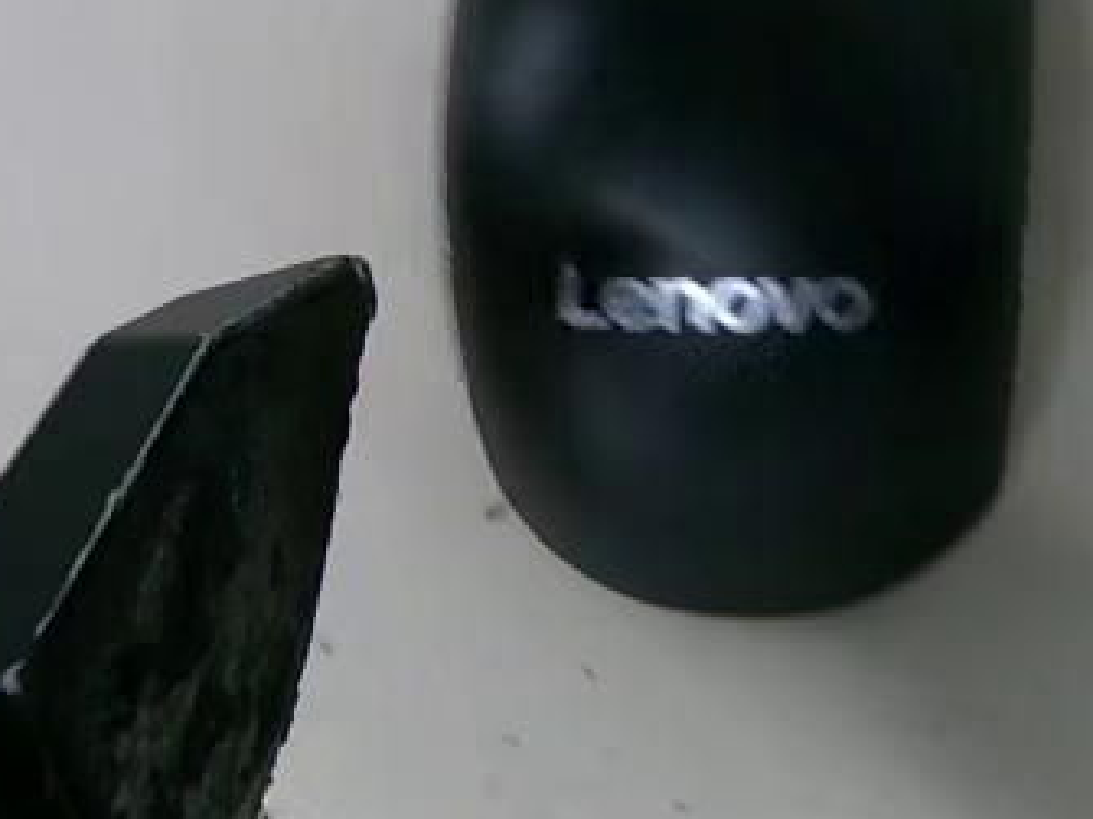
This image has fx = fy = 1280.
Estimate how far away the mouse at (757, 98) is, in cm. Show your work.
True size ≈ 5.3 cm
Edges: (448, 93), (1029, 104)
Size in pixels = √((1029 - 448)² + (104 - 93)²) = 581 px
Distance = focal length × true size / size in pixels = 1280 × 5.3 / 581 = 11.7 cm
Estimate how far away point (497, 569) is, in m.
0.122
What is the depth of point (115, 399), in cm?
6.7
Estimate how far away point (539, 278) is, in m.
0.110
